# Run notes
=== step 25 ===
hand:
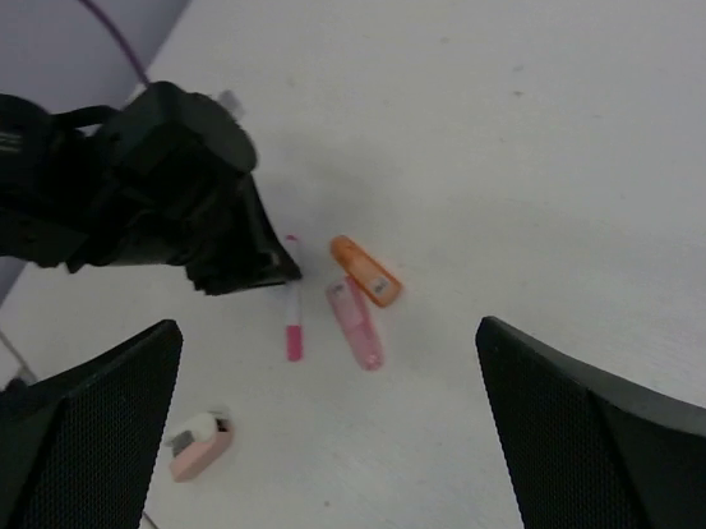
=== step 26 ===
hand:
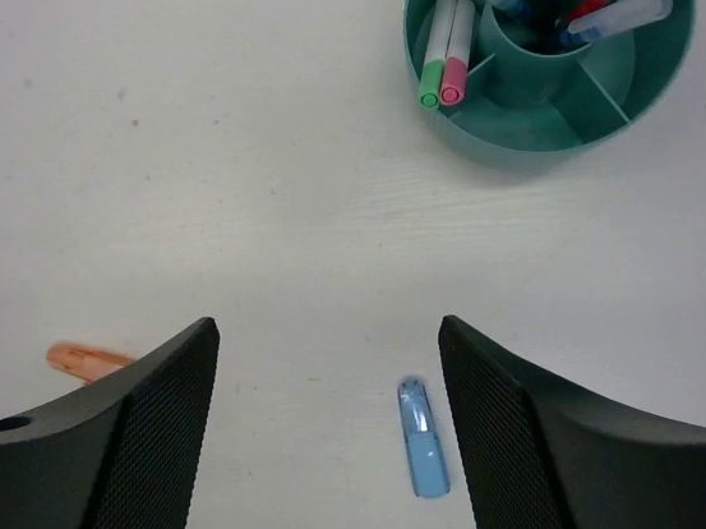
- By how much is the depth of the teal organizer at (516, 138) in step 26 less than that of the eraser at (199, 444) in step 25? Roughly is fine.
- 0.10 metres.
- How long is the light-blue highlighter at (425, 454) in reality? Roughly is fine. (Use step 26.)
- 0.09 metres.
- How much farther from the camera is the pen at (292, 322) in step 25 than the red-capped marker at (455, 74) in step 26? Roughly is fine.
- 0.20 metres.
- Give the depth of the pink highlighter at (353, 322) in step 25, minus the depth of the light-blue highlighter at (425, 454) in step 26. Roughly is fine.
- 0.05 metres.
